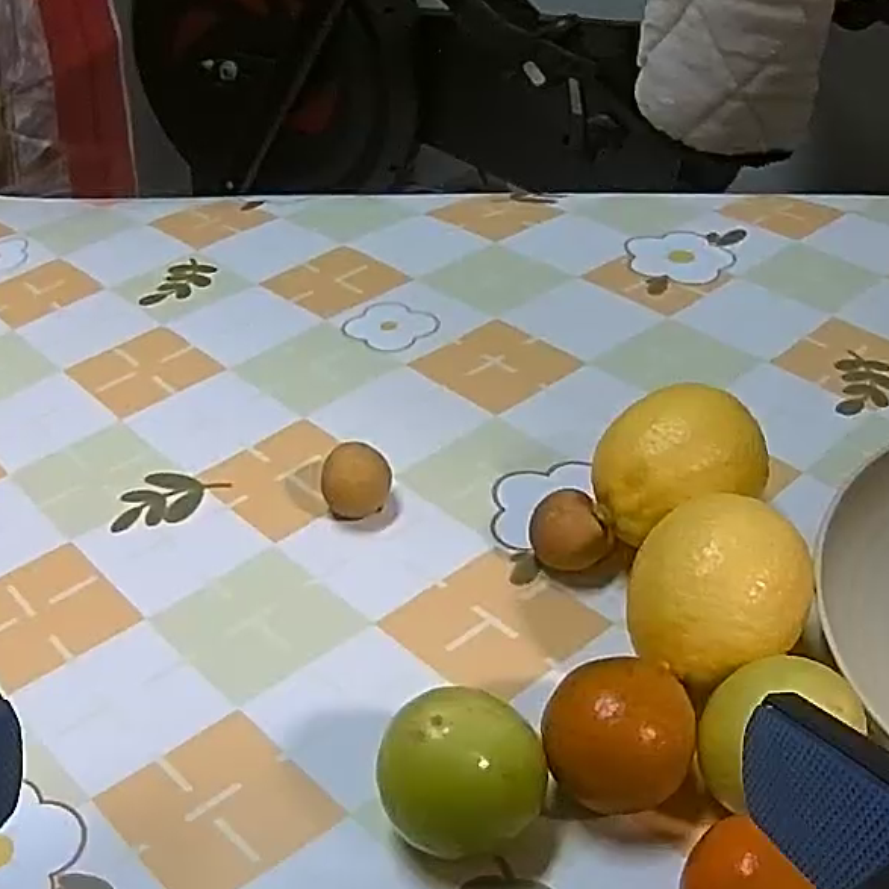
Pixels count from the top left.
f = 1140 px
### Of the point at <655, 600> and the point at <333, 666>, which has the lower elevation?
The point at <333, 666>

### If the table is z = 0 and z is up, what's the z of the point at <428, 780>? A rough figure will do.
4 cm

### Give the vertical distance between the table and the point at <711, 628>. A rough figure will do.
4 cm

